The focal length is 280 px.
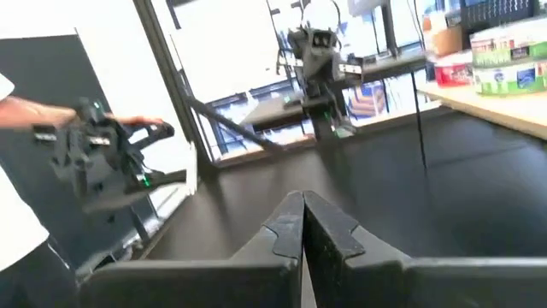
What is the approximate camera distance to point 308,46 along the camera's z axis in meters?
0.577

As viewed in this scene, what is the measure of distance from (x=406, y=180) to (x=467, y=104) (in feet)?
0.643

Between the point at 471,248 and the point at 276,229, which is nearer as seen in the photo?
the point at 276,229

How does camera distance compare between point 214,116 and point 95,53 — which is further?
point 95,53

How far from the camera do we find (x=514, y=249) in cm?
29.0

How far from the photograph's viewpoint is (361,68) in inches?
23.17

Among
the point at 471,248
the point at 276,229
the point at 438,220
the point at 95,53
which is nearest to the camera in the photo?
the point at 276,229

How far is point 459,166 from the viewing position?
47.2 cm

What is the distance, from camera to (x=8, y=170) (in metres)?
1.784

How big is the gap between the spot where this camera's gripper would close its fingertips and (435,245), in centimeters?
29.0

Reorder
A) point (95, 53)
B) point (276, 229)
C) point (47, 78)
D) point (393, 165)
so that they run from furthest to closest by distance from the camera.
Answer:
point (95, 53), point (47, 78), point (393, 165), point (276, 229)

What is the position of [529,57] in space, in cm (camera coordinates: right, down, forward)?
(25.9, -9.9, 28.4)

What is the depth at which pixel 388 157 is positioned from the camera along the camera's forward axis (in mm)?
581

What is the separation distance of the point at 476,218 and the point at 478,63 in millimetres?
189

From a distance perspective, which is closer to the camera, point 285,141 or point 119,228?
point 285,141

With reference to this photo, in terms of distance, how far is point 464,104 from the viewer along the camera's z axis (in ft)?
1.037

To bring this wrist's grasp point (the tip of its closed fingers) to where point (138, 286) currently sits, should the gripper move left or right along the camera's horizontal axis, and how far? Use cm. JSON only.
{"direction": "left", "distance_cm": 2.9}

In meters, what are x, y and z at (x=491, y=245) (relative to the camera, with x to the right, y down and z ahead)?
(0.234, 0.100, 0.303)

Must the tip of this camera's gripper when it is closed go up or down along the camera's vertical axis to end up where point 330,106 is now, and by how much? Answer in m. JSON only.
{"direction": "up", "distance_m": 0.142}

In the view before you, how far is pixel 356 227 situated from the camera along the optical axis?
0.241 feet

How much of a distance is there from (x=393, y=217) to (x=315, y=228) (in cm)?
35.4

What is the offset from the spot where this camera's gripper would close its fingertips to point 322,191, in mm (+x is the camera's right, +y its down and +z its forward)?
(72, 51, 412)

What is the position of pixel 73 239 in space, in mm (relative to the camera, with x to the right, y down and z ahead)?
(-1564, 653, 2088)

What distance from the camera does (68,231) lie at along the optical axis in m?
2.062

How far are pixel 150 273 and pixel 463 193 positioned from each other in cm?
46.5

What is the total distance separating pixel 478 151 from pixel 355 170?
0.725 ft

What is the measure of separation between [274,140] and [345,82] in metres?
0.287
